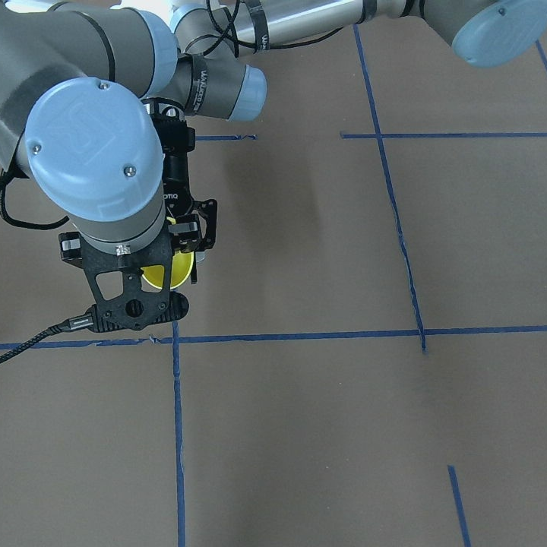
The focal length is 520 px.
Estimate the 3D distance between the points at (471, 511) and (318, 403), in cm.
25.7
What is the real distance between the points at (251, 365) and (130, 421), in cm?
20.2
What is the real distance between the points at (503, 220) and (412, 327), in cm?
29.1
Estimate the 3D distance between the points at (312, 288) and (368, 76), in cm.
49.7
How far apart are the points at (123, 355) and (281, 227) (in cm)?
35.3
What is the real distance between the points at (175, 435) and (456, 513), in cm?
41.6
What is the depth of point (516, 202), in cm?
97.1
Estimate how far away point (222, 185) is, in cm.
96.2
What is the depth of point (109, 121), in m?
0.296
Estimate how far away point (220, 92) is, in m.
0.699
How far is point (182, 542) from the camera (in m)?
0.720
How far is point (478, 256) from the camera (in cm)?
92.2
